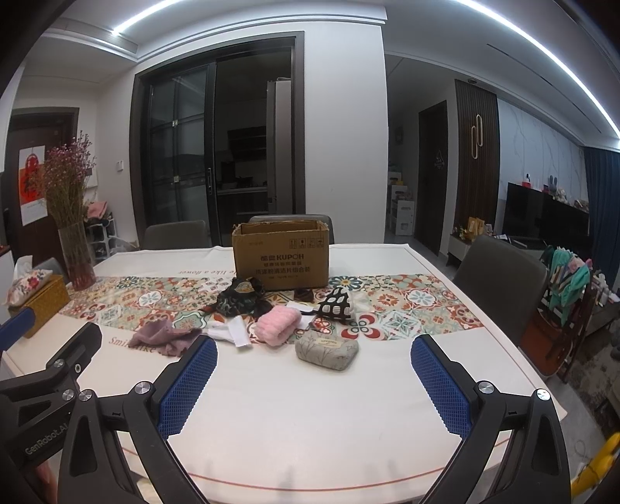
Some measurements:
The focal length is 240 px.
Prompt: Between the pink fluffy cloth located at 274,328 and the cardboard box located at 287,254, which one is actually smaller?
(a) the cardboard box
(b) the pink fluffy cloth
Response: (b) the pink fluffy cloth

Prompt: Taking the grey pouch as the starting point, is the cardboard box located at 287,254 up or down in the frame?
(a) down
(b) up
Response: (b) up

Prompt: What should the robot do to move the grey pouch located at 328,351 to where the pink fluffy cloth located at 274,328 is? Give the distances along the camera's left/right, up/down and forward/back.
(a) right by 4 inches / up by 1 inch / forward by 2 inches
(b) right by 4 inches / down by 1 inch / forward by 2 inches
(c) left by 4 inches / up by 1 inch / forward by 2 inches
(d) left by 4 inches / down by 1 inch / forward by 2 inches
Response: (c) left by 4 inches / up by 1 inch / forward by 2 inches

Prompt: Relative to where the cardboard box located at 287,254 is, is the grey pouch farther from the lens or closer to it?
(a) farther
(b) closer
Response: (b) closer

